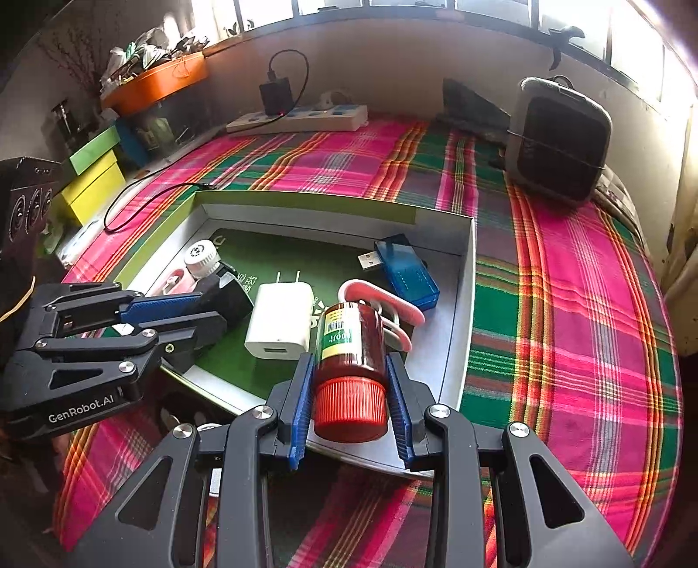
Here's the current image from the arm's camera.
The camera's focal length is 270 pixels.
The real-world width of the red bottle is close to 27 millimetres.
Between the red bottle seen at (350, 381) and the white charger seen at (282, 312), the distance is 62 millimetres.
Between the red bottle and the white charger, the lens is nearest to the red bottle.
